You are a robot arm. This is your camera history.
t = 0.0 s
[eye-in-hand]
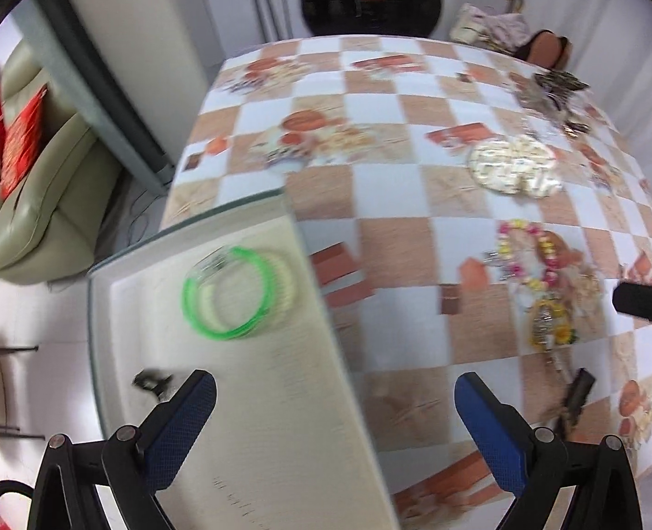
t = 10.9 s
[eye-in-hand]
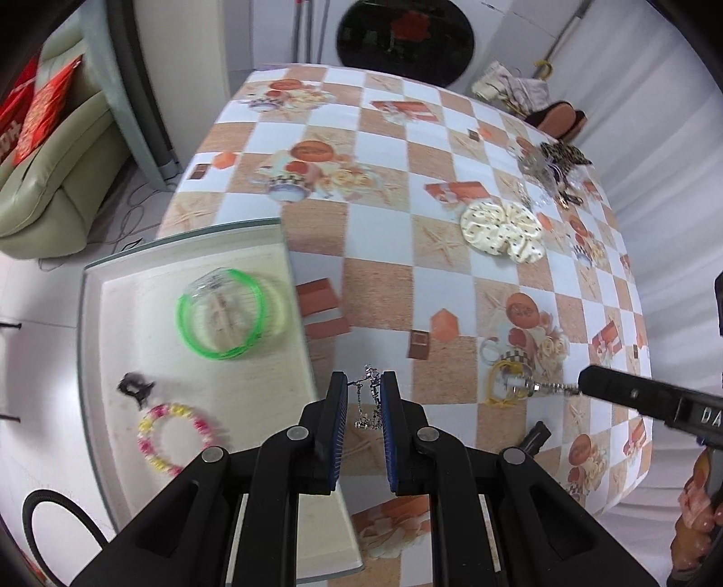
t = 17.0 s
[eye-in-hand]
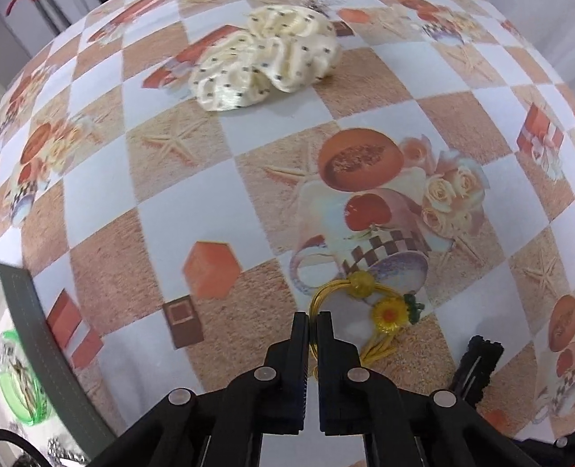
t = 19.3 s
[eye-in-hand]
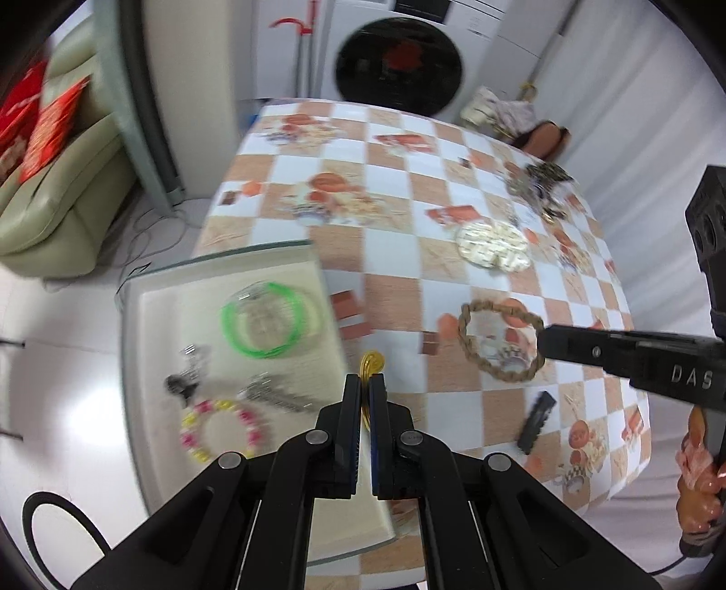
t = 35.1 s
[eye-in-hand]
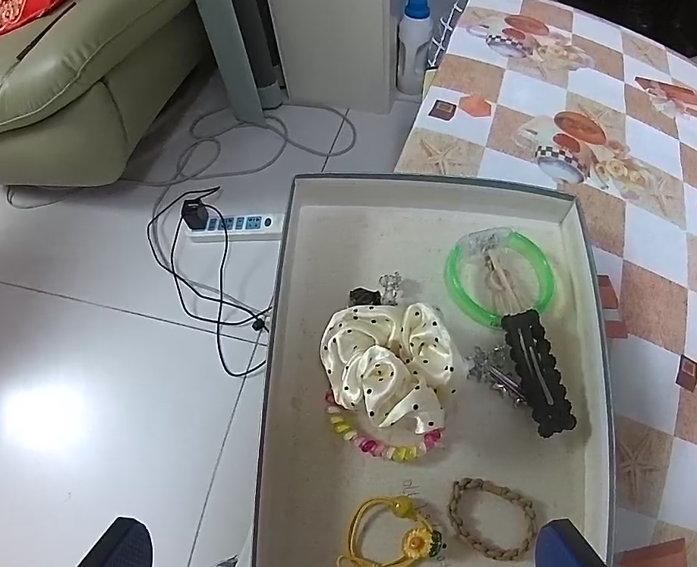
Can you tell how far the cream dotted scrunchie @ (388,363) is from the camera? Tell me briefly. Depth: 9.3 inches.
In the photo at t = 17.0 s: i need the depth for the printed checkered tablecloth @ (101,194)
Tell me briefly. I'd say 6.1 inches.
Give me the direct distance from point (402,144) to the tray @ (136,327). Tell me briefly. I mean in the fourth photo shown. They're about 18.6 inches apart.
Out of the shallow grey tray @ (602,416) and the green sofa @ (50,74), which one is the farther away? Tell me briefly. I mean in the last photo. The green sofa, by depth.
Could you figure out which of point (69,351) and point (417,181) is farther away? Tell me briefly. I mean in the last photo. point (69,351)
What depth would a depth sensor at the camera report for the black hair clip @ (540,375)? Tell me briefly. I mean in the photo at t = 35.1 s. 10.8 inches from the camera.
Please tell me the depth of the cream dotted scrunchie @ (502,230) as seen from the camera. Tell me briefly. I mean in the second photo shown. It's about 10.4 inches away.
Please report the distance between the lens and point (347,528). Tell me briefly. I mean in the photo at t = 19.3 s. It's roughly 7.9 inches from the lens.
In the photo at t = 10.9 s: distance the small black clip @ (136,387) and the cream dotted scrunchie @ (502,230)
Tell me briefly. Just about 15.0 inches.
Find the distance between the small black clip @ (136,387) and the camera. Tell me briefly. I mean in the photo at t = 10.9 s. 6.6 inches.
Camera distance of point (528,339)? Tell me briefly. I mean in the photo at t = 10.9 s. The depth is 10.6 inches.
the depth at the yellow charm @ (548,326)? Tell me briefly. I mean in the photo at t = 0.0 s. Its depth is about 7.7 inches.
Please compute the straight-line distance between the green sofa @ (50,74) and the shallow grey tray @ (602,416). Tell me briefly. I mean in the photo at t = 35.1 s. The distance is about 36.0 inches.
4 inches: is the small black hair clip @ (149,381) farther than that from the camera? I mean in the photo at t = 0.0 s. Yes
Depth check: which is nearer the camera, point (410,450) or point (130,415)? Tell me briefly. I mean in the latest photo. The closer one is point (410,450).
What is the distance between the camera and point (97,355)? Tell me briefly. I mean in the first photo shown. The depth is 7.3 inches.
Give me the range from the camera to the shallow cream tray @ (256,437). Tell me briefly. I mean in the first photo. Roughly 7.0 inches from the viewpoint.
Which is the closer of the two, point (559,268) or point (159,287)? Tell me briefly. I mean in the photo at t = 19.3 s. It looks like point (159,287) is nearer.
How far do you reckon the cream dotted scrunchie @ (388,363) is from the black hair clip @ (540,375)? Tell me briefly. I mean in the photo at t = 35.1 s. Estimated: 4.3 inches.
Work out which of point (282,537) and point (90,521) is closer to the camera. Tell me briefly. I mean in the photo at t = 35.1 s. It looks like point (282,537) is nearer.
